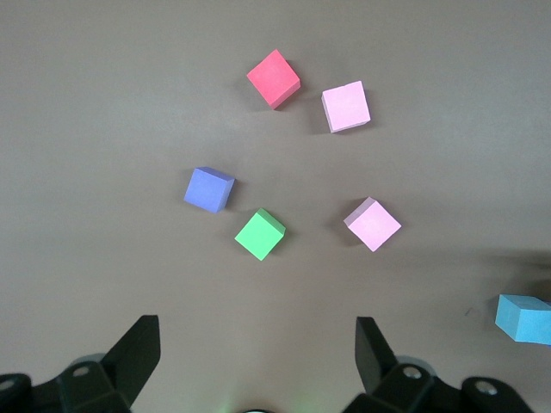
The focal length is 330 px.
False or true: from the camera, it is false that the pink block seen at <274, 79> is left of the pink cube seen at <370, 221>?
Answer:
false
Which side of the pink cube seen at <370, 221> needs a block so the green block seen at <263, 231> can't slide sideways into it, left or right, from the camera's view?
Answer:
left
